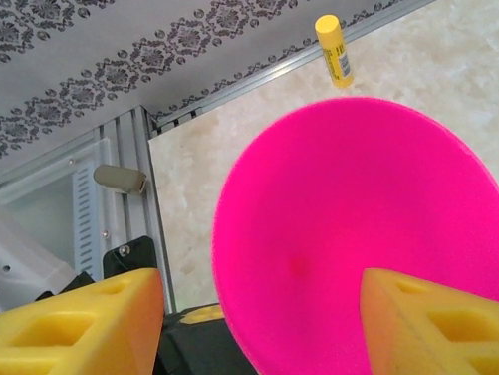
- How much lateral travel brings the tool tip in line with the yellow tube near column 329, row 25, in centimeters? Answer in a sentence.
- Centering the tool tip on the yellow tube near column 329, row 25 calls for a sideways translation of 7.6 centimeters right.
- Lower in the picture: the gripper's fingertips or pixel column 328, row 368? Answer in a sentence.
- In the picture, pixel column 328, row 368 appears lower than the gripper's fingertips.
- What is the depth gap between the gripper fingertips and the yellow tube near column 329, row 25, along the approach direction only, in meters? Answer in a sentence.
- The approach depth from the fingertips to the yellow tube near column 329, row 25 is about 0.365 meters.
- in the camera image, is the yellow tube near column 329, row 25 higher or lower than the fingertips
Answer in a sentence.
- The yellow tube near column 329, row 25 is higher in the camera image.
